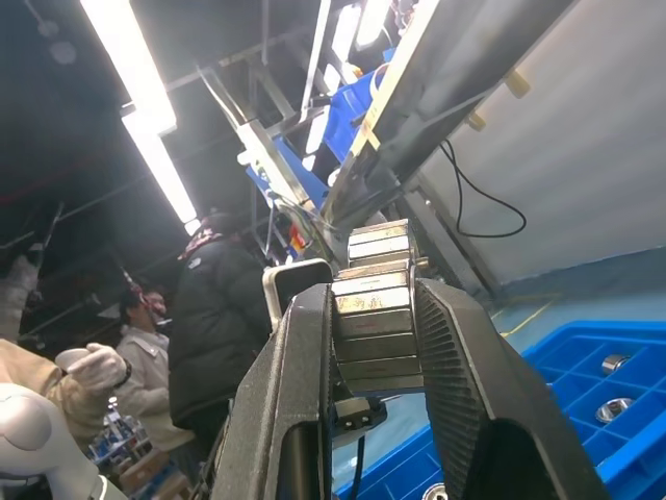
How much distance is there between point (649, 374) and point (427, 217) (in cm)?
81.3

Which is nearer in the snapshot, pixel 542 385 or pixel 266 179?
pixel 542 385

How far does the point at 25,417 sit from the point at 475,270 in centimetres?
103.3

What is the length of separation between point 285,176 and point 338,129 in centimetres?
31.0

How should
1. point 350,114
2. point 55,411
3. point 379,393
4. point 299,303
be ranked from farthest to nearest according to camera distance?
1. point 350,114
2. point 55,411
3. point 379,393
4. point 299,303

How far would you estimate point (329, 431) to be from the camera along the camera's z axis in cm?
6.3

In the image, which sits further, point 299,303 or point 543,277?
point 543,277

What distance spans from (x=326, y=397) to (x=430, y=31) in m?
0.486

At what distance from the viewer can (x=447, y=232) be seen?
1133mm

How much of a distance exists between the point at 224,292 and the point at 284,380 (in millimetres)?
1152

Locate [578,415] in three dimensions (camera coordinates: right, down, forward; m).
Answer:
(0.226, 0.149, 0.371)

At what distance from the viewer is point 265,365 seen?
0.071 meters

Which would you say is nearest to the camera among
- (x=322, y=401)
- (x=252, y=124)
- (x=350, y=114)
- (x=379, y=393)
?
(x=322, y=401)

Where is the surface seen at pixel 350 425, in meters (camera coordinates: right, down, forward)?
(0.011, 0.092, 0.217)

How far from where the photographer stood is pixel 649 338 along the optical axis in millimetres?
388

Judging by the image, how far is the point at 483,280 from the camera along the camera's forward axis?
3.670 ft

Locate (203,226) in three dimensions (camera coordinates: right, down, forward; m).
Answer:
(-0.411, -0.081, 1.338)

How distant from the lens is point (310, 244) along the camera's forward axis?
110.3 centimetres

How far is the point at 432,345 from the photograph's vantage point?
0.277ft

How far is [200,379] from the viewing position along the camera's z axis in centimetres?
111.3

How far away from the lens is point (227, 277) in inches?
46.28

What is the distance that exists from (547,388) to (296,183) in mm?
1067

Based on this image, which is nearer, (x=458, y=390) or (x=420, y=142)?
(x=458, y=390)
